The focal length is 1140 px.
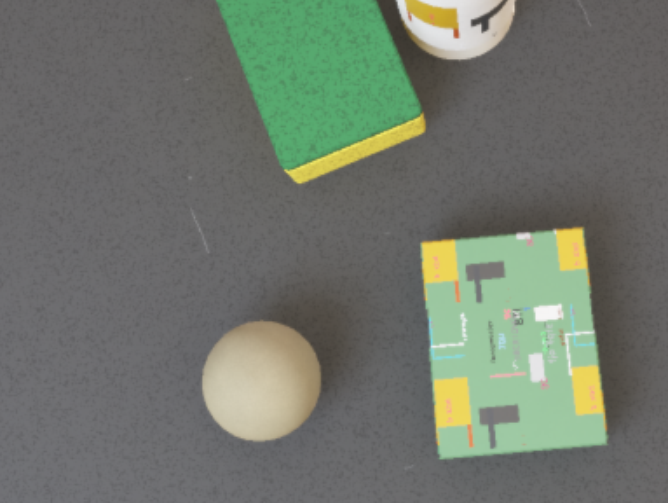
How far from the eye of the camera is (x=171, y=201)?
517 mm

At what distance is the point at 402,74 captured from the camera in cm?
47.3

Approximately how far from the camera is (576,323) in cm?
46.0

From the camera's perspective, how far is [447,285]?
0.469m

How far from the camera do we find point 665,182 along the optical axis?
0.488 m

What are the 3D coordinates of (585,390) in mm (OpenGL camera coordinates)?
(101, -56, -456)

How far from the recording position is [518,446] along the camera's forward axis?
1.500ft

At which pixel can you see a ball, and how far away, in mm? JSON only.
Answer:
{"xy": [260, 381], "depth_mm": 454}

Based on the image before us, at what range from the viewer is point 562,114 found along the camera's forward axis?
498 mm

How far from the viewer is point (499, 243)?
1.535 feet

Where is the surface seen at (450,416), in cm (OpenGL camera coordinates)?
(4.7, -6.6, -46.2)
